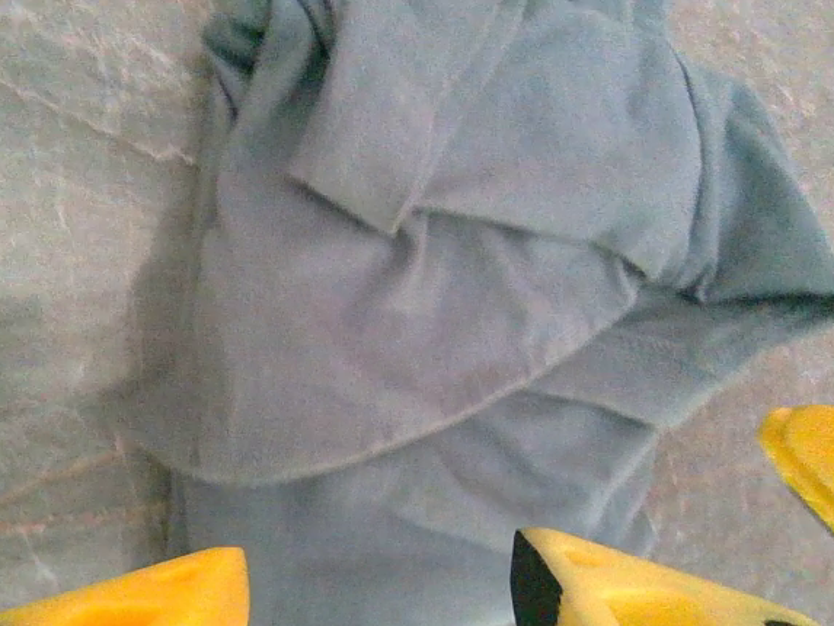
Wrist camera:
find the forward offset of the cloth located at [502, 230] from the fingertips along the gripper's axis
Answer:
Close to 9.6 centimetres.
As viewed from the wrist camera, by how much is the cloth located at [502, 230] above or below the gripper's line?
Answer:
Roughly 3.0 centimetres up.
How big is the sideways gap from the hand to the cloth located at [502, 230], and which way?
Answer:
3.6 centimetres right to line up with the cloth located at [502, 230].
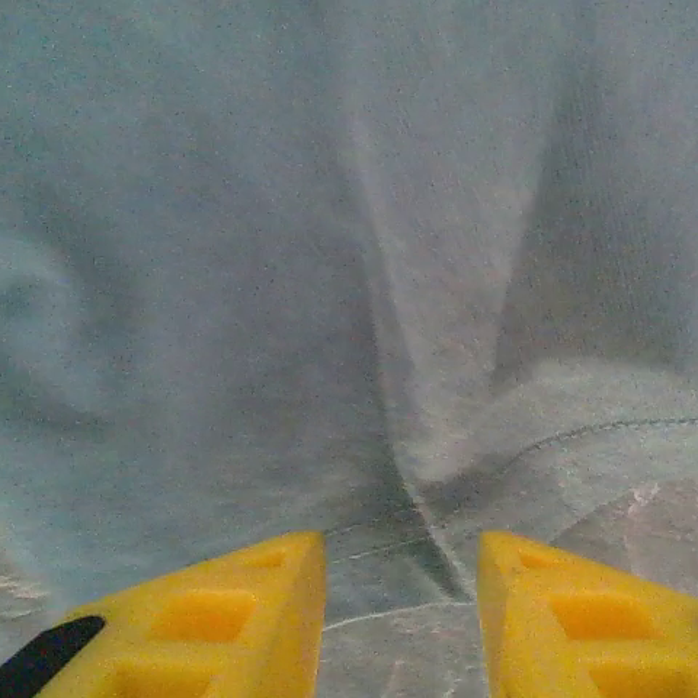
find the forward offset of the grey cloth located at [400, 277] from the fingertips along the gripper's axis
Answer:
Close to 3.8 centimetres.
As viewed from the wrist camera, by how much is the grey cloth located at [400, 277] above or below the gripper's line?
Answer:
Roughly 3.5 centimetres up.
